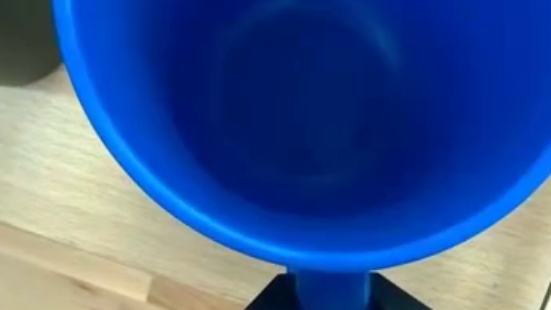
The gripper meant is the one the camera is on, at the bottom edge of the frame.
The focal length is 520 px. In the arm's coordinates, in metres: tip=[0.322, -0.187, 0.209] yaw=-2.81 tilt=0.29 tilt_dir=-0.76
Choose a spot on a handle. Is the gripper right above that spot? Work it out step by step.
Handle: pixel (332, 294)
Spot straight below the gripper: (336, 297)
Offset right in the picture ≈ 0.000 m
Offset up in the picture ≈ 0.005 m
Picture right, in the arm's axes = (cos(yaw), sin(yaw)) = (cos(-2.81), sin(-2.81)) = (-0.946, -0.326)
Picture up, in the arm's axes = (-sin(yaw), cos(yaw)) = (0.326, -0.946)
Move = offset right * picture right + offset up * picture up = 0.000 * (-0.946, -0.326) + 0.005 * (0.326, -0.946) = (0.002, -0.005) m
Goal = tip + move = (0.322, -0.187) + (0.002, -0.005) = (0.324, -0.192) m
Length of the move = sqrt(0.002^2 + (-0.005)^2) = 0.005 m
Lined up (within 0.02 m)? 0.005 < 0.02, so yes
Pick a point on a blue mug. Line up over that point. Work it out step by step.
Blue mug: pixel (340, 69)
Spot straight below the gripper: (336, 297)
Offset right in the picture ≈ -0.001 m
Offset up in the picture ≈ 0.052 m
Picture right, in the arm's axes = (cos(yaw), sin(yaw)) = (cos(-2.81), sin(-2.81)) = (-0.946, -0.326)
Picture up, in the arm's axes = (-sin(yaw), cos(yaw)) = (0.326, -0.946)
Move = offset right * picture right + offset up * picture up = -0.001 * (-0.946, -0.326) + 0.052 * (0.326, -0.946) = (0.018, -0.049) m
Goal = tip + move = (0.322, -0.187) + (0.018, -0.049) = (0.340, -0.236) m
Length of the move = sqrt(0.018^2 + (-0.049)^2) = 0.052 m
Lined up before the move (within 0.02 m)? 0.052 >= 0.02, so no
